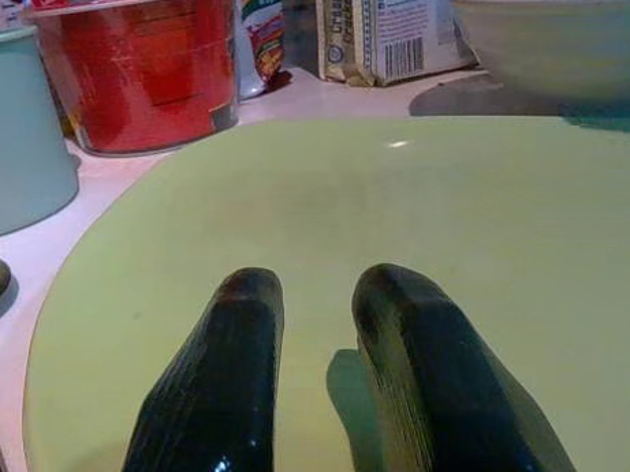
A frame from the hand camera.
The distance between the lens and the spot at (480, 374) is 6.8 centimetres.
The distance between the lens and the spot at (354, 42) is 40.3 centimetres.
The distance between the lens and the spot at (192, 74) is 31.8 centimetres.
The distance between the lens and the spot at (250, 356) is 7.0 centimetres.
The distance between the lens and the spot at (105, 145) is 33.0 centimetres.
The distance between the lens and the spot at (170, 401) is 6.4 centimetres.
